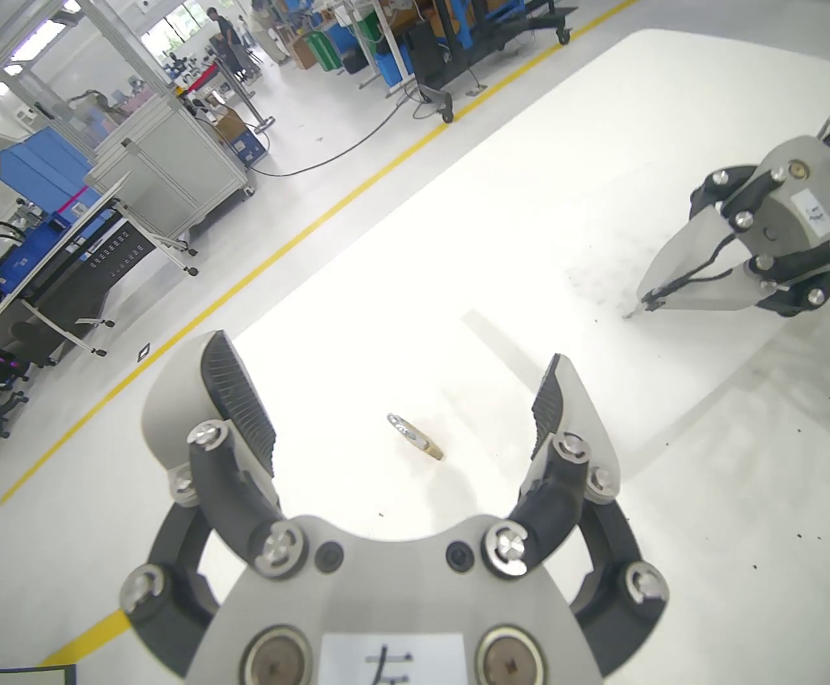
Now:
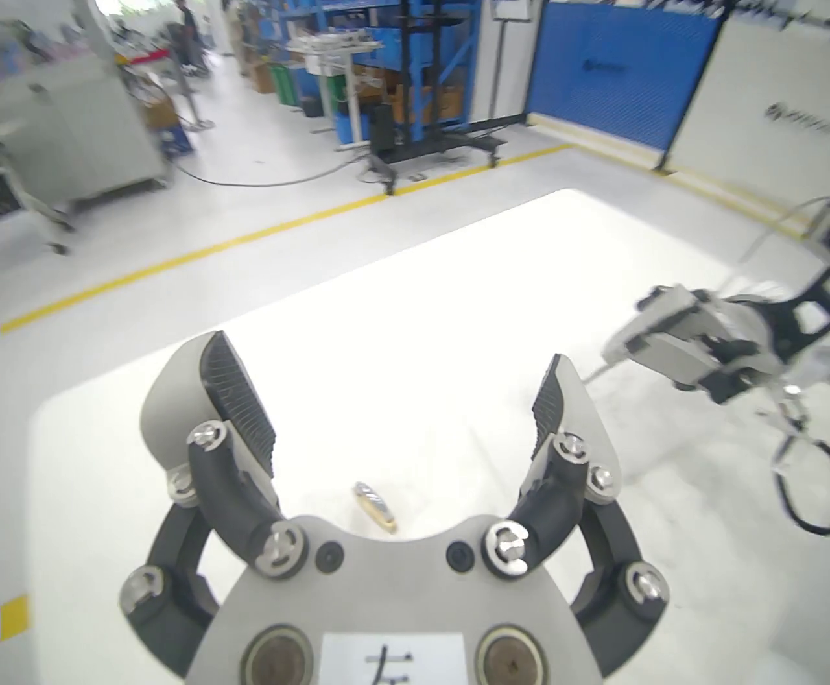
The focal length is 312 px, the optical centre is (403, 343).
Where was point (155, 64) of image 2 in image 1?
[212, 82]
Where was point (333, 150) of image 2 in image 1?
[384, 97]
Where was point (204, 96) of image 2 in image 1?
[260, 94]
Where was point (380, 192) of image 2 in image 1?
[440, 122]
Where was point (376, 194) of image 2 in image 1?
[436, 127]
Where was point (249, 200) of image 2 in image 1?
[319, 179]
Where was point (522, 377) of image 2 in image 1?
[585, 277]
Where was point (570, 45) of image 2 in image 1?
out of view
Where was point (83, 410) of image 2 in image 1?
hidden
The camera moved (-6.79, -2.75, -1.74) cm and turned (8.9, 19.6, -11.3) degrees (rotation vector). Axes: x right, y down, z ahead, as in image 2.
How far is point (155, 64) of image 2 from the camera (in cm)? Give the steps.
In image 1: (212, 82)
Lens distortion: too large to triangulate
Depth ≈ 313.6 cm
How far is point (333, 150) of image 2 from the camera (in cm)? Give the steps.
In image 1: (384, 97)
Lens distortion: too large to triangulate
Depth ≈ 268.5 cm
